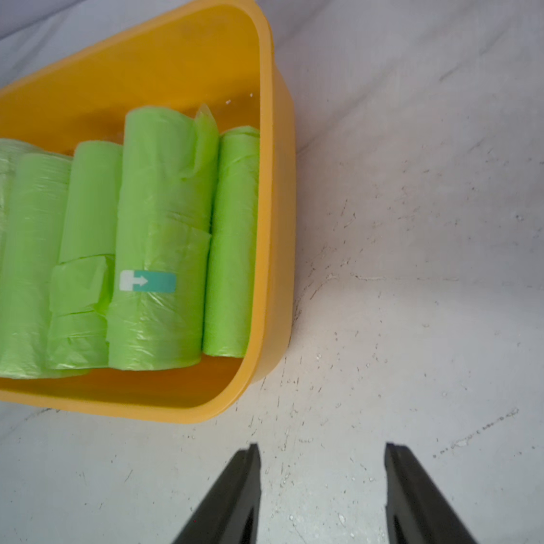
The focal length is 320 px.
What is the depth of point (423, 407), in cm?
20.1
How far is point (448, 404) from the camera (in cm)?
19.6
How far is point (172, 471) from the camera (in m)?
0.260
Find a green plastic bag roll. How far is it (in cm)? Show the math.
Position in the image: (169, 142)
Edge pixels: (151, 369), (174, 111)
Span in the image = √((174 - 151)² + (369 - 111)²) = 259 px
Physical span ≈ 12.9 cm
Distance = focal length · physical span / span in the image = 320 · 12.9 / 259 = 15.9 cm
